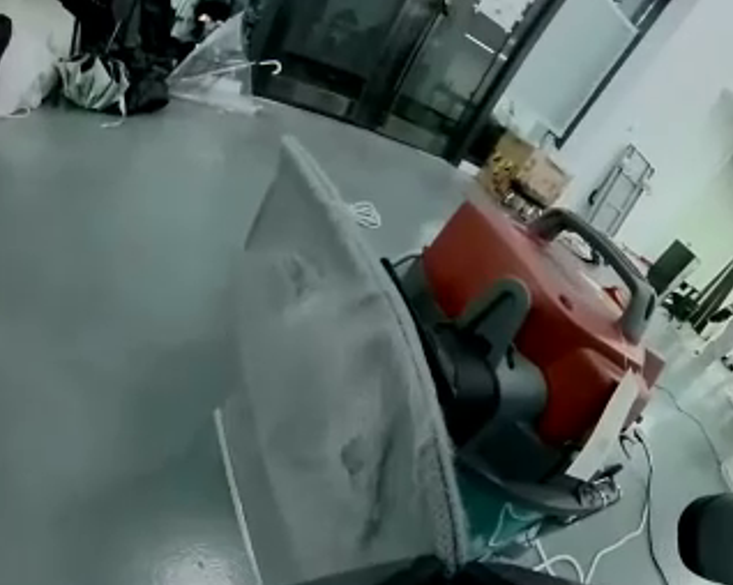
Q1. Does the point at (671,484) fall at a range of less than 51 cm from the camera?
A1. no

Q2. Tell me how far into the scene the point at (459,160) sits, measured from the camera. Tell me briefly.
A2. About 282 cm from the camera.

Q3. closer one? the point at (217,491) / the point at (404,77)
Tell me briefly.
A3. It's the point at (217,491).

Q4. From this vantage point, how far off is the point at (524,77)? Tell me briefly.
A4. 258 cm.

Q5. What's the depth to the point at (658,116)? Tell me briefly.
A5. Somewhere near 261 cm.

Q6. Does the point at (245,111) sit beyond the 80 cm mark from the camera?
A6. yes

